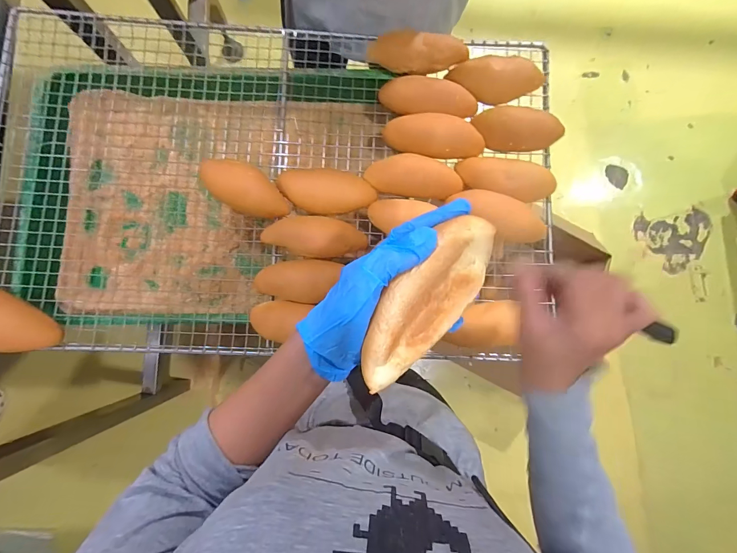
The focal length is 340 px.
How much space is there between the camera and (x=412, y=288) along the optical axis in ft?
0.800

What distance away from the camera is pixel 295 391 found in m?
0.287

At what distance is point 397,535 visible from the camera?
0.206 m

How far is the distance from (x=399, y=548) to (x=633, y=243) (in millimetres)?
1723

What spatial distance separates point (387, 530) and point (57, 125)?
71.6 centimetres

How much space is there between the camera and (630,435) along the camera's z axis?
4.382 feet

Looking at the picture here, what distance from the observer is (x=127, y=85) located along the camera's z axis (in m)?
0.555

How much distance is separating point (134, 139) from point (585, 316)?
0.740 m

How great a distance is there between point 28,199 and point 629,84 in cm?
205.0

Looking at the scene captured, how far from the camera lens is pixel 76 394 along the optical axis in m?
1.383

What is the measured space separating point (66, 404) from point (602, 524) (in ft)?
5.893

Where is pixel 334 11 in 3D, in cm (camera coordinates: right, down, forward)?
(-6.0, -46.6, 60.3)

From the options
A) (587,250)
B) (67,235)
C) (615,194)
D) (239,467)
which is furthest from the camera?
(615,194)

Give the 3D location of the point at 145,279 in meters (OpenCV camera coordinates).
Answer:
(-0.391, 0.004, 0.600)

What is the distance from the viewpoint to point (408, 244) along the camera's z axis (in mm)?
238

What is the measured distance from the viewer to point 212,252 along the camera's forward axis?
2.020ft

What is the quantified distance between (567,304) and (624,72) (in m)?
1.841

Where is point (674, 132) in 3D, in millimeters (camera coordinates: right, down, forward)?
(1432, -673, 1608)

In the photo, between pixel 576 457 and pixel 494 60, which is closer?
pixel 576 457

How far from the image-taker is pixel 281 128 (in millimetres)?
560

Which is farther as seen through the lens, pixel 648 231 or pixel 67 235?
pixel 648 231

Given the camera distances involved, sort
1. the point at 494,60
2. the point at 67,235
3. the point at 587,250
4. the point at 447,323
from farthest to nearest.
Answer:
the point at 587,250, the point at 67,235, the point at 494,60, the point at 447,323

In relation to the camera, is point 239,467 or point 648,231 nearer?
point 239,467
